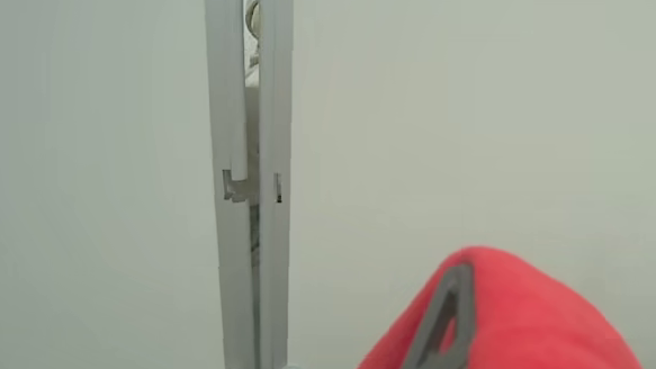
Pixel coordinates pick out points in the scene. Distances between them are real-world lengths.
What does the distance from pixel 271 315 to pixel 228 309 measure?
2.06 inches

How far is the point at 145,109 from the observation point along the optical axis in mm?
658

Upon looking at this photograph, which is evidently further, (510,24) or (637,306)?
(637,306)

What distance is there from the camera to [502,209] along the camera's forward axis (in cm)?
71.3

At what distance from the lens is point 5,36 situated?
63.0cm

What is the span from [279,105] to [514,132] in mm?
288

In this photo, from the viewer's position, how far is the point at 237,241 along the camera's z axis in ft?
2.336

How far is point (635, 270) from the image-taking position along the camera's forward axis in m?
0.757

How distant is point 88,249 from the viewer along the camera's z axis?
0.699 meters

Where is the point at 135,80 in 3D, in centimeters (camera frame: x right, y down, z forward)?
(-19.4, -10.6, 64.9)

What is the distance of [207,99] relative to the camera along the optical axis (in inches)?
25.98

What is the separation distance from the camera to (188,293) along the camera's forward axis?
0.724m

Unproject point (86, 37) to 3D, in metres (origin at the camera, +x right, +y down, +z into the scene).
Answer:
(-0.234, -0.144, 0.635)

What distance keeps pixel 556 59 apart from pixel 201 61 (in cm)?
41.0

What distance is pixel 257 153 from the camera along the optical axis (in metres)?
0.687

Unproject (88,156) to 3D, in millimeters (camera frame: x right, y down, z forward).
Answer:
(-249, -27, 669)

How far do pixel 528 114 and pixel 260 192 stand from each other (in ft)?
1.128

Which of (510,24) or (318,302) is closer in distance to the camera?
(510,24)

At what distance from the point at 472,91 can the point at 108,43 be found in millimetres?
391

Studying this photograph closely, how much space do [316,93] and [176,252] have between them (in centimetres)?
25.1

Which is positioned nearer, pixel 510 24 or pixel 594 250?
pixel 510 24
